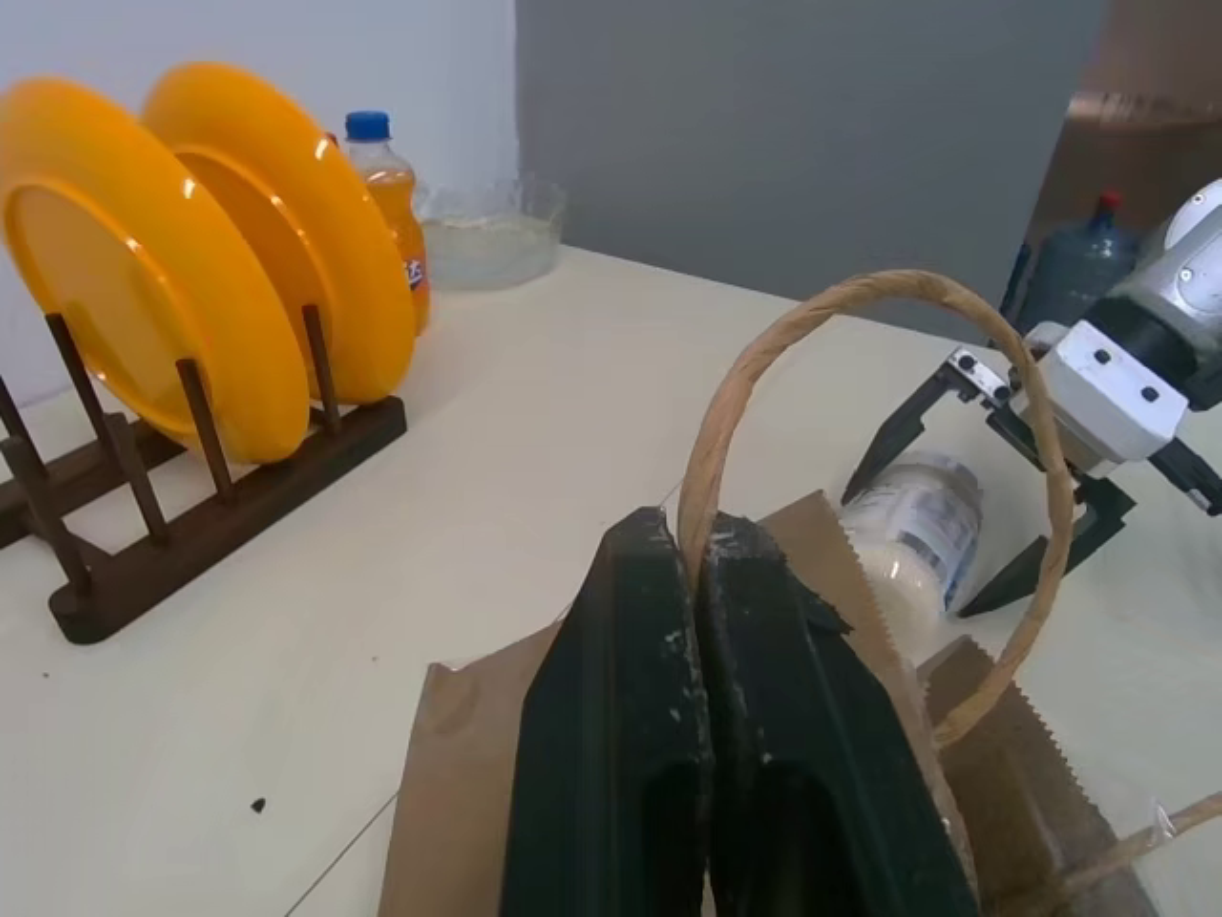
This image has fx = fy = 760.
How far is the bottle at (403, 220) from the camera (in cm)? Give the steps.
True size ≈ 13.5 cm
Edge pixels: (361, 111), (429, 287)
Size in the image = √((429 - 361)² + (287 - 111)²) = 189 px
Depth = focal length × true size / size in the image = 760 × 13.5 / 189 = 54.3 cm
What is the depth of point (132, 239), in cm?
29.2
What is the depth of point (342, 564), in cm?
37.4
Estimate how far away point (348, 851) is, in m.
0.26
